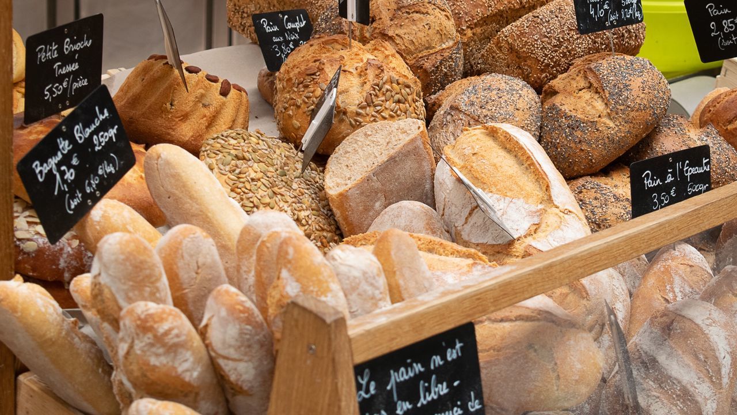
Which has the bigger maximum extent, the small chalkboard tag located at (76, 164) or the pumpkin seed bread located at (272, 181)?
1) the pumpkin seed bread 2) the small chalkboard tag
1) the pumpkin seed bread
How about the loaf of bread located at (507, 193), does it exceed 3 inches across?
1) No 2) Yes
2) Yes
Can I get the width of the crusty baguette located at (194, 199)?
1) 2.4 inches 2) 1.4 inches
1) 2.4 inches
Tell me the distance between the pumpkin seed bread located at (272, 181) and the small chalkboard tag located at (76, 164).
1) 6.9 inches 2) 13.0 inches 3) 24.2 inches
2) 13.0 inches
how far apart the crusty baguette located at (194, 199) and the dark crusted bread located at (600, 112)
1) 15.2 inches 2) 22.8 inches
2) 22.8 inches
